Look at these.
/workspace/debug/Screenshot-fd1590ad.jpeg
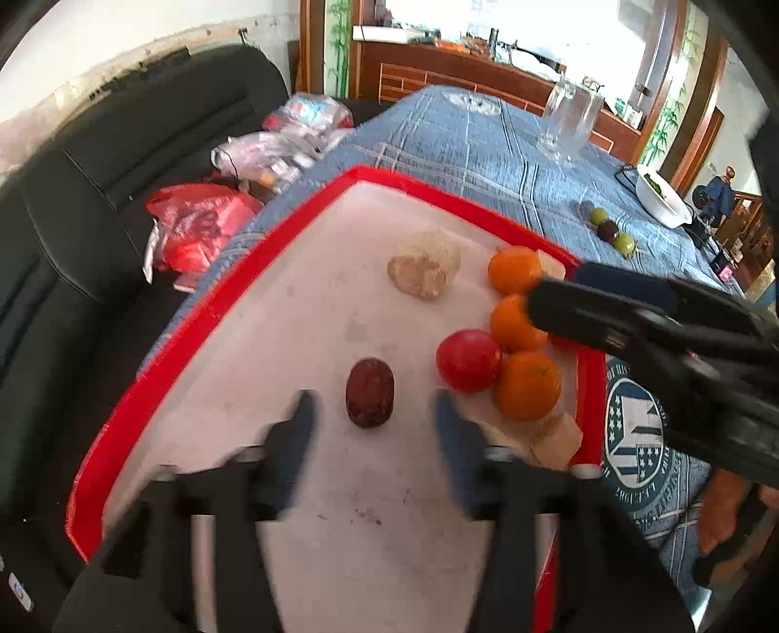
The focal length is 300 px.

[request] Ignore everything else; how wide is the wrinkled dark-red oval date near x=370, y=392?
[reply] around 2.1 cm
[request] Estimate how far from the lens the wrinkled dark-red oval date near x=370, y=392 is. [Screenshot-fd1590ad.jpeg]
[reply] around 12.2 cm
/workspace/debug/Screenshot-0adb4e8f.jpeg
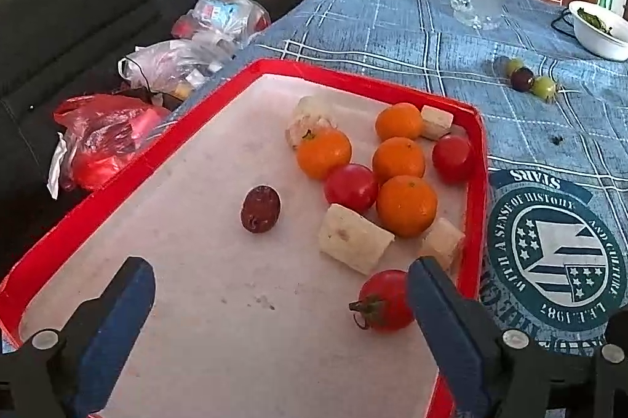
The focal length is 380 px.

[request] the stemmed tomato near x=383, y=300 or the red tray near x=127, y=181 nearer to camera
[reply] the stemmed tomato
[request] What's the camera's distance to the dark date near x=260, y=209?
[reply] around 20.6 cm
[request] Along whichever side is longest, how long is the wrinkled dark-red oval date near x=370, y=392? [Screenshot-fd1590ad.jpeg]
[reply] around 3.1 cm
